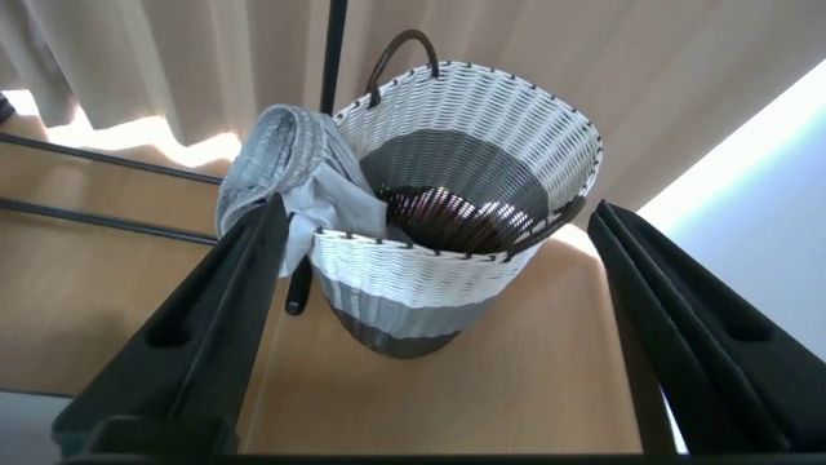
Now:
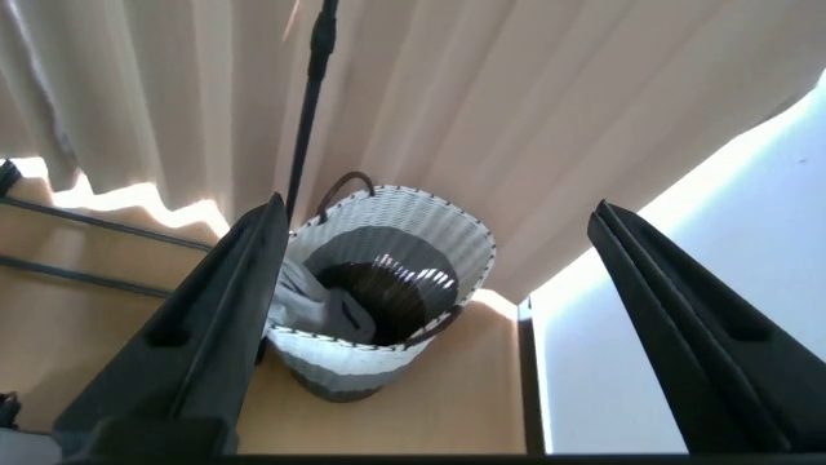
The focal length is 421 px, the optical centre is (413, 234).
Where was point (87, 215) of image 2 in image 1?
[87, 150]
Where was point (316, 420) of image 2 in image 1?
[375, 380]
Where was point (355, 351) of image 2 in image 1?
[437, 264]
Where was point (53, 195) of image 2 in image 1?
[48, 131]
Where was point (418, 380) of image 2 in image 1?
[494, 331]
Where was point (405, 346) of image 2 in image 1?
[509, 255]
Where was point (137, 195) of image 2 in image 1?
[145, 132]
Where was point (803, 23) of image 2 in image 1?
out of view
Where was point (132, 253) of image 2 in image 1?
[143, 192]
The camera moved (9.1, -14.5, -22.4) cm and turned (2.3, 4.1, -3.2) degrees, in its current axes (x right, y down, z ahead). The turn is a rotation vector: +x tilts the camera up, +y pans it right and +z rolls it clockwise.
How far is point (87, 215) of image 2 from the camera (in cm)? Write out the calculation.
In image 1: (87, 150)
Lens distortion: small
With the camera's turn undone = (87, 150) rotated by (-2.3, -4.1, 3.2) degrees = (44, 143)
Disparity in y = 143 − 215 = -72 px
Pixels from centre = 143 − 234 = -91 px
Depth = (focal length × move down − pixels from centre × move ahead) ÷ disparity = (421 × (-14.5) − (-91) × (-22.4)) ÷ (-72) = (-6104.5 − 2038.4) ÷ (-72) = -8142.9 ÷ (-72) = 113.1 cm
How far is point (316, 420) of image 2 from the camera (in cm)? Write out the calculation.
In image 1: (375, 380)
Lens distortion: small
With the camera's turn undone = (375, 380) rotated by (-2.3, -4.1, 3.2) degrees = (335, 397)
Disparity in y = 397 − 420 = -23 px
Pixels from centre = 397 − 234 = 163 px
Depth = (focal length × move down − pixels from centre × move ahead) ÷ disparity = (421 × (-14.5) − 163 × (-22.4)) ÷ (-23) = (-6104.5 − (-3651.2)) ÷ (-23) = -2453.3 ÷ (-23) = 106.7 cm
